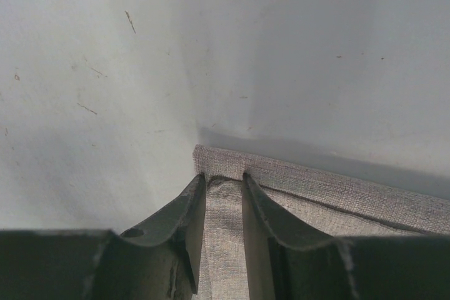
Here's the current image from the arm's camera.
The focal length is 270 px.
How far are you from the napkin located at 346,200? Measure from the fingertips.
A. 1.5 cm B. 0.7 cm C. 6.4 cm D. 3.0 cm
C. 6.4 cm

